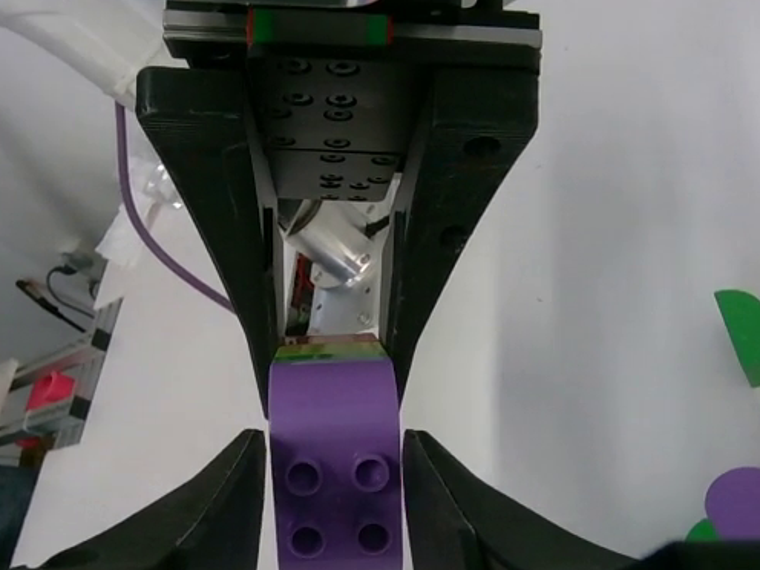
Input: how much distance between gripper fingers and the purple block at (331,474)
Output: The fingertips are 0.7 centimeters from the purple block at (331,474).
